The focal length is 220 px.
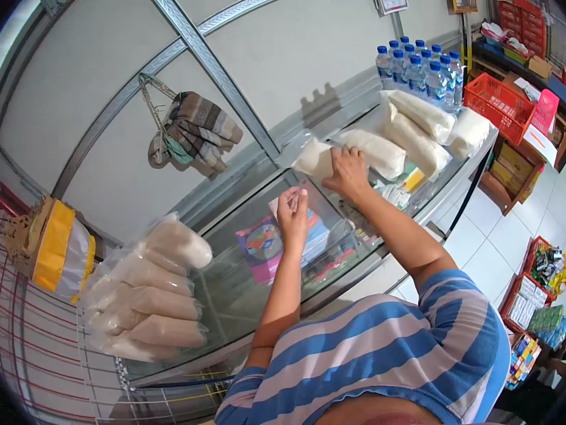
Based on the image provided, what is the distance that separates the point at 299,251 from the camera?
17.20 inches

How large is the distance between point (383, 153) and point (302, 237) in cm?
28.6

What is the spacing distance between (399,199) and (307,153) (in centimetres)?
28.2

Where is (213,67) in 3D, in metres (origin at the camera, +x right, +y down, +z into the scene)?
(-0.317, -0.645, 0.778)

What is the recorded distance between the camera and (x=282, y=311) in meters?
0.40

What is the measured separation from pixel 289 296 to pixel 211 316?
1.683 feet

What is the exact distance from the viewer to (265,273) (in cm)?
68.3

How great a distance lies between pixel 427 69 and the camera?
38.5 centimetres

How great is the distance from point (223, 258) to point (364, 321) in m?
0.79

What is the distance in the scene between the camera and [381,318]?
0.863 feet

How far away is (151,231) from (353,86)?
1.27 m

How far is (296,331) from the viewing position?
319mm

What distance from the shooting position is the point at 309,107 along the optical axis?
3.876 feet

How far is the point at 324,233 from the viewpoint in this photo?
2.051 feet

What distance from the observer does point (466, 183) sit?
48.01 inches

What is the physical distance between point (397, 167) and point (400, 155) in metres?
0.03

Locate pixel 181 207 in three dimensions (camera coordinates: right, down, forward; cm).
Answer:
(-63.0, -2.4, 125.2)

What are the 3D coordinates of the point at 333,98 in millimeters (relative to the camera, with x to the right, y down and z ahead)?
(324, -733, 1237)
